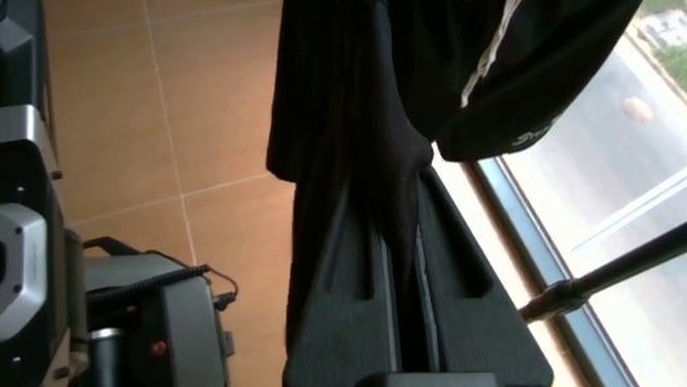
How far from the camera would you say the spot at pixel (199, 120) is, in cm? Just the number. 153.6
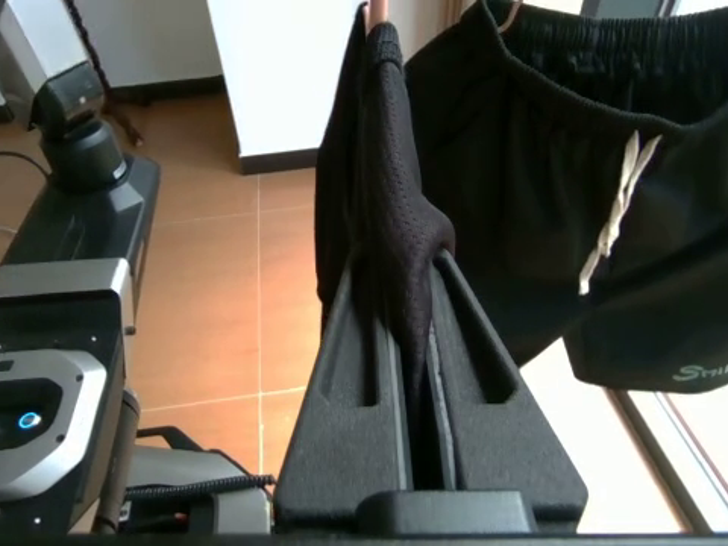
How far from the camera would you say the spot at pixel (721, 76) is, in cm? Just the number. 41.1
